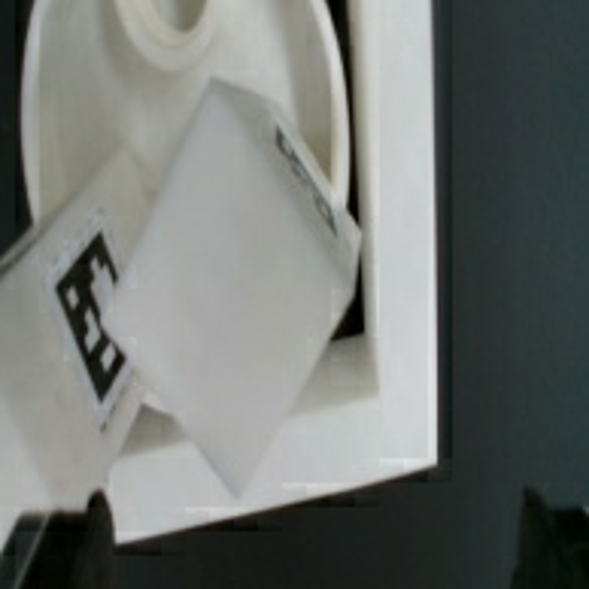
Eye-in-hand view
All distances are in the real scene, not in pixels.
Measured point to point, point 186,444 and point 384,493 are 8.8 cm apart.
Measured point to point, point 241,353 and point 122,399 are 5.0 cm apart.
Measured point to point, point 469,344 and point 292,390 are 12.2 cm apart.
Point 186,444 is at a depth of 16.7 cm.
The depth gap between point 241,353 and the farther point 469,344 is 10.1 cm.
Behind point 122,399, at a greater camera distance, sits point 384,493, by 7.9 cm.
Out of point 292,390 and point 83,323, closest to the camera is point 292,390.
